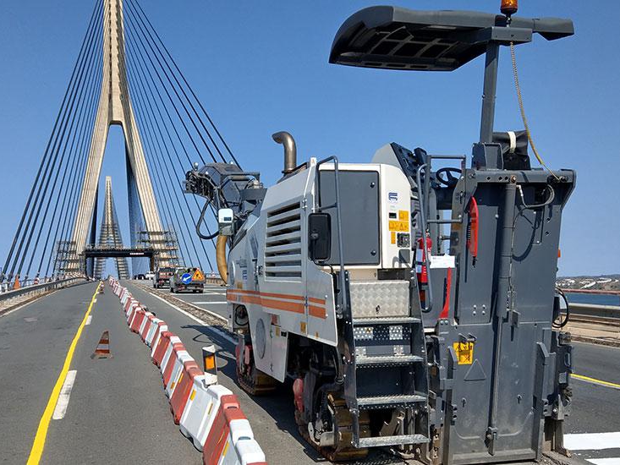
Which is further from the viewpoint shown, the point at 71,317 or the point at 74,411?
the point at 71,317

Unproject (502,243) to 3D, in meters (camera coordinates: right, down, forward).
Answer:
(1.75, 0.10, 6.60)

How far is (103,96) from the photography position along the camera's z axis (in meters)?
60.0

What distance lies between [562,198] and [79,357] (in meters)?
10.7

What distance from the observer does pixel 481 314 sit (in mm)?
6661

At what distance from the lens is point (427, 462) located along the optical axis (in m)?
6.46

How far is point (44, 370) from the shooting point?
12.6 metres

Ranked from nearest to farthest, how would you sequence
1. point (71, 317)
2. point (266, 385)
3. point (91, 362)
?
point (266, 385)
point (91, 362)
point (71, 317)

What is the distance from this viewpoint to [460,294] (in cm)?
660

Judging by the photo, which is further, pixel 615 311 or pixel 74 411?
pixel 615 311

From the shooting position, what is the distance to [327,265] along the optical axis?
680 centimetres

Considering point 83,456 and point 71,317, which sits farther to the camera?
point 71,317

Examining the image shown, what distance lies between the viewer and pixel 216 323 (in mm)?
21340

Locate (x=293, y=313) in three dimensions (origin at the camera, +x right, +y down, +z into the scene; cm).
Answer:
(-17, 84, 750)

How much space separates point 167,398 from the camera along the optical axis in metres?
10.0

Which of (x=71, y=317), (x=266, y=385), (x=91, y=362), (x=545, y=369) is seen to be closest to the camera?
(x=545, y=369)

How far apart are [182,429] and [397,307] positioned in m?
3.06

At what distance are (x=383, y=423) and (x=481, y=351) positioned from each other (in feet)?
3.70

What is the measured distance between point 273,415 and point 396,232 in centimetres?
323

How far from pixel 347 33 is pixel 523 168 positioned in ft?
8.64

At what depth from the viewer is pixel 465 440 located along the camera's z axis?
21.4 feet

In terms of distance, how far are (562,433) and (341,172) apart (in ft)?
10.5

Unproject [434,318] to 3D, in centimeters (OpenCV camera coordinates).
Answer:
(112, 78, 658)
